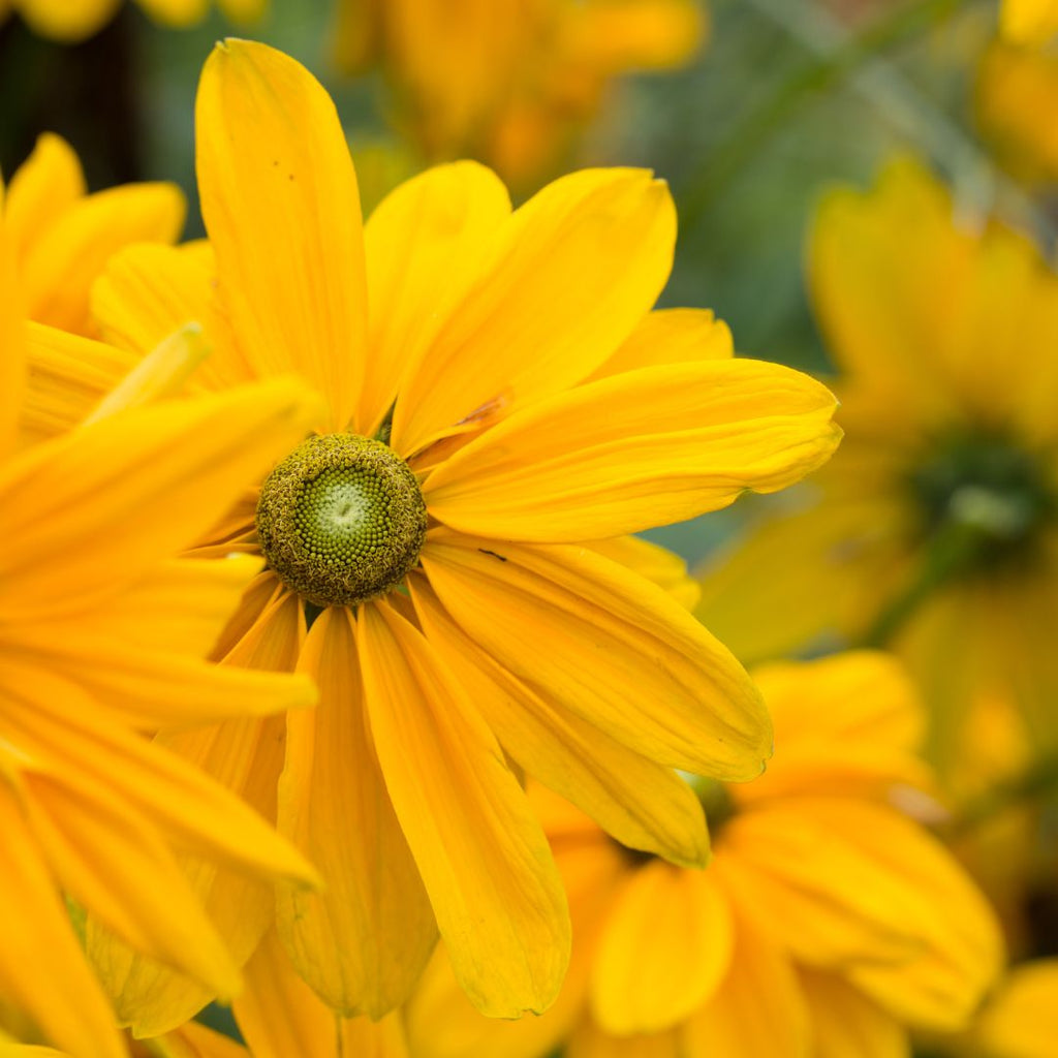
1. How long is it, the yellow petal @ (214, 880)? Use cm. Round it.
5 cm.
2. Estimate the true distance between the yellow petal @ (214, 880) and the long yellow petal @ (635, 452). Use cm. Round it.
7 cm.
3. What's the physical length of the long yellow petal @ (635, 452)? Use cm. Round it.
5 cm.
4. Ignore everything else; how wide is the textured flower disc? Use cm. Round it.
2 cm.
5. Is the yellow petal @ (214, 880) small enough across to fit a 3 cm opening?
Yes.
